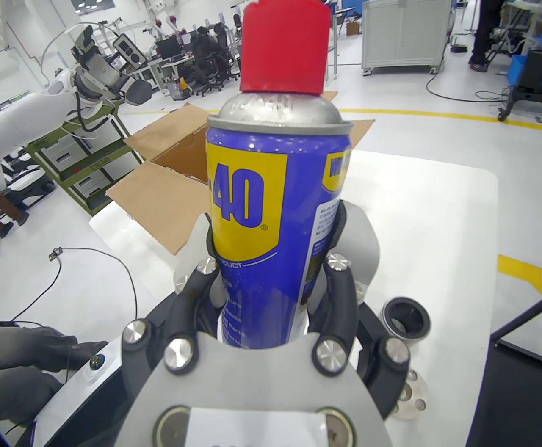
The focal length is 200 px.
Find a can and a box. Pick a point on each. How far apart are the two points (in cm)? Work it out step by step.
Can: at (279, 153), depth ≈ 6.7 cm
Box: at (166, 193), depth ≈ 35.3 cm
Difference in the image plane ≈ 17.7 cm
Depth difference = 35.3 - 6.7 = 28.6 cm
Total distance = √(difference in the image plane² + depth difference²) = √(17.7² + 28.6²) = 33.6 cm
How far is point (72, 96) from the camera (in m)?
0.412
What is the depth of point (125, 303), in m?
1.078
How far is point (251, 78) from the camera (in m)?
0.075
